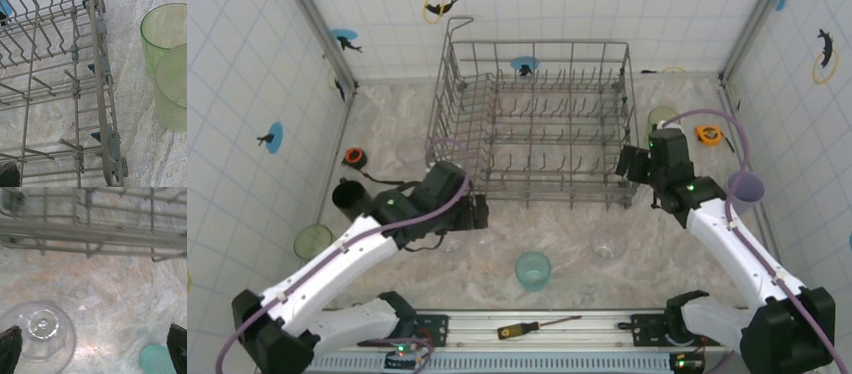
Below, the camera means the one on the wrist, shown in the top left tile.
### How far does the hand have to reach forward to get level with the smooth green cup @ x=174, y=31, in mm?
It's 234 millimeters.

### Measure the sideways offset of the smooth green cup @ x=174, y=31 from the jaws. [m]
Estimate: 0.115 meters right.

